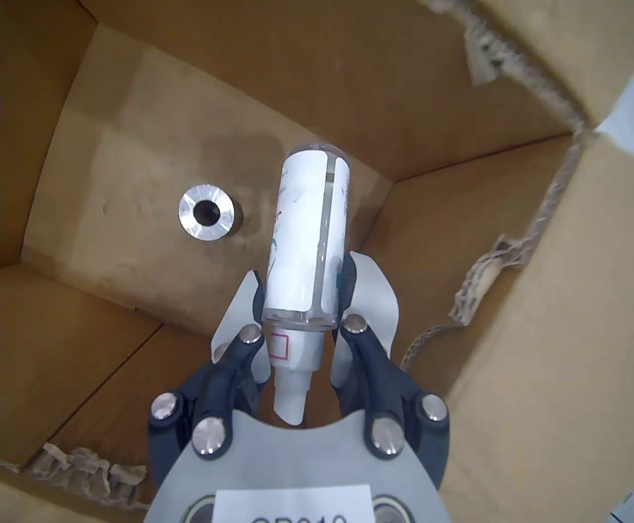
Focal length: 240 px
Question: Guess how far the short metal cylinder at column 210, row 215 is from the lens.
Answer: I'd say 20.0 cm.

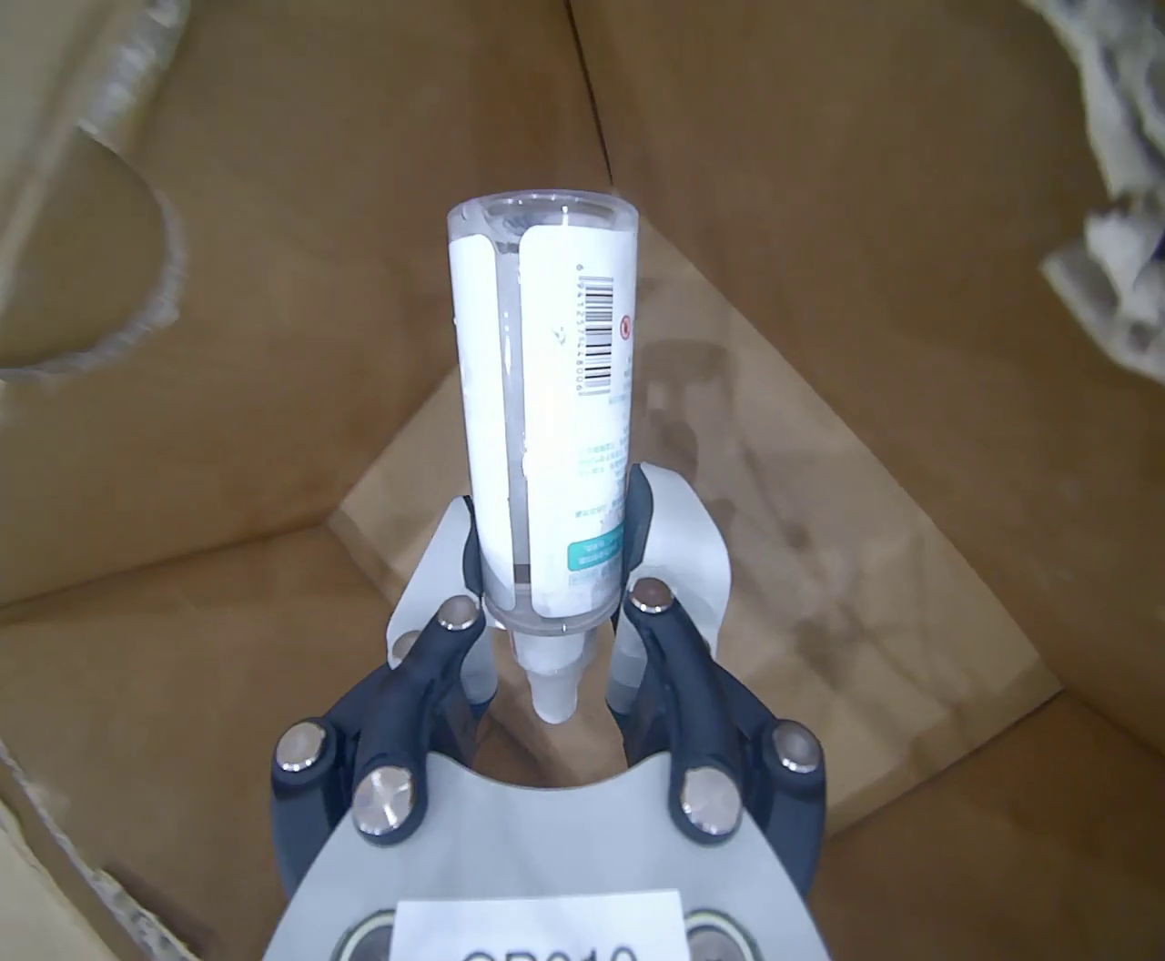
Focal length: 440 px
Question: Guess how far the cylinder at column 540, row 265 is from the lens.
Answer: I'd say 7.7 cm.

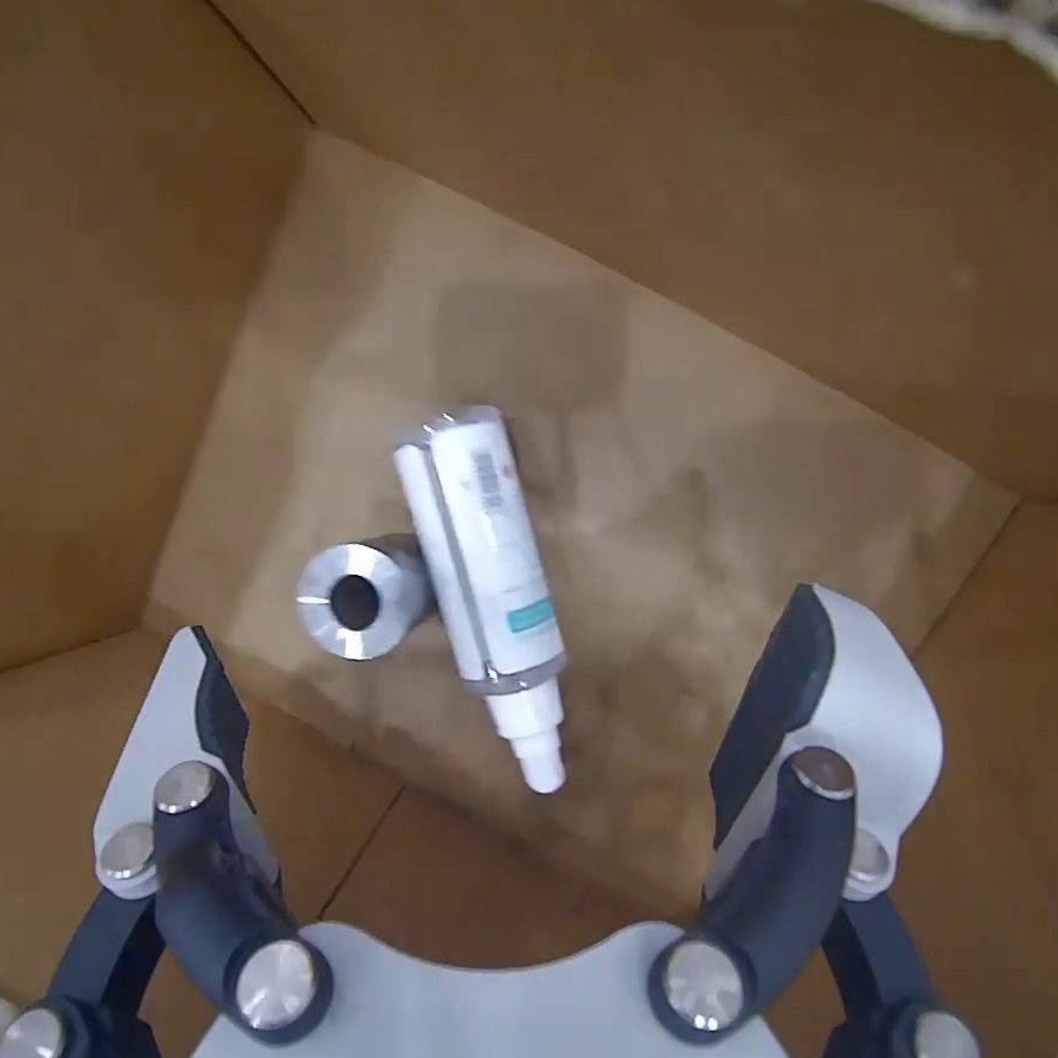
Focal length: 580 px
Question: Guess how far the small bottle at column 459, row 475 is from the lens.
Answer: I'd say 19.1 cm.

